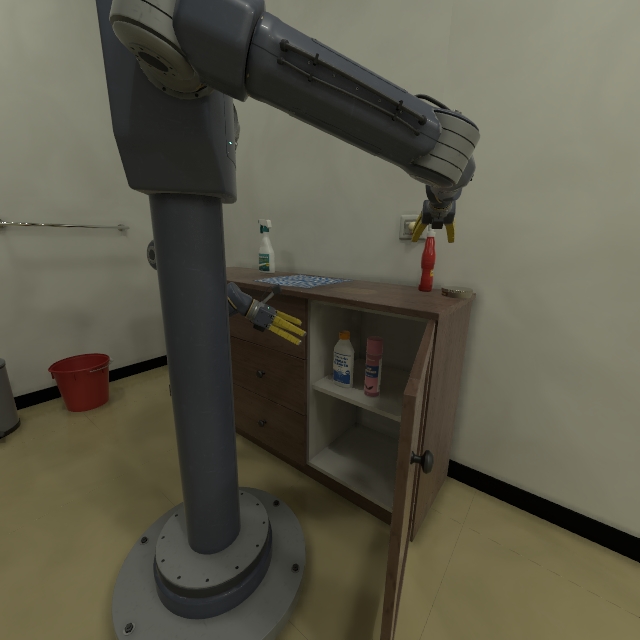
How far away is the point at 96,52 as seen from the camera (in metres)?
1.798

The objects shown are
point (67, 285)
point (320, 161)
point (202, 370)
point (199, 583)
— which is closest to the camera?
point (202, 370)

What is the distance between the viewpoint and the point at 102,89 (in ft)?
6.063

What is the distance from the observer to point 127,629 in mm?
759

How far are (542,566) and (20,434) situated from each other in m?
2.291

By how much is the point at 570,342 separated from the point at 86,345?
251.3cm

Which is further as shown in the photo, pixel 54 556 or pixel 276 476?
pixel 276 476

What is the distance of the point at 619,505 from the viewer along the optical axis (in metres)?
1.008

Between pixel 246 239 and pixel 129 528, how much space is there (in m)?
1.451

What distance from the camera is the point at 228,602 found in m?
0.801

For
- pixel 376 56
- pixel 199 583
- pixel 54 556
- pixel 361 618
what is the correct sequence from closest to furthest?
pixel 199 583, pixel 361 618, pixel 54 556, pixel 376 56

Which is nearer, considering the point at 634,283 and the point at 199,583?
the point at 199,583

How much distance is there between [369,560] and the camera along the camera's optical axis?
0.988 m

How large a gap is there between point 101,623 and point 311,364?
0.904 m

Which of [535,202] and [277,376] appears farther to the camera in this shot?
[277,376]

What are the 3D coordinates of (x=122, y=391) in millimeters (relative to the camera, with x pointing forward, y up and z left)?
(2020, -462, 1277)

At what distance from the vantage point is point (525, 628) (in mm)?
822

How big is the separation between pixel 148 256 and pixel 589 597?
1696 millimetres

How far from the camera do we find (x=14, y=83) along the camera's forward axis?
5.144ft

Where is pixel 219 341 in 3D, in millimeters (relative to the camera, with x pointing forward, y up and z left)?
(737, -51, 237)

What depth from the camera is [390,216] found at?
4.240 ft

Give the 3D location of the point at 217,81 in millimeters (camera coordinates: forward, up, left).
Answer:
(432, 330, 142)

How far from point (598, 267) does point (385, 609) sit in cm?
104.7
